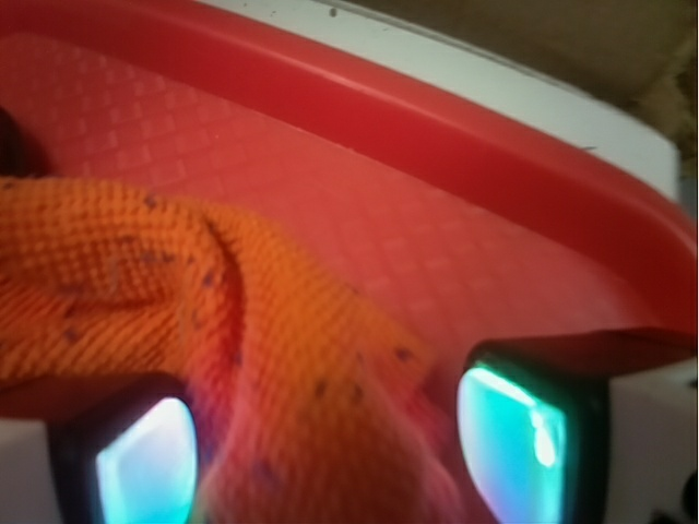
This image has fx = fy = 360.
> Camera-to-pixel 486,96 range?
roughly 4.8 inches
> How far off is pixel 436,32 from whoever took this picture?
roughly 5.3 inches
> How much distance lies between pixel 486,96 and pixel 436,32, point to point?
roughly 1.4 inches
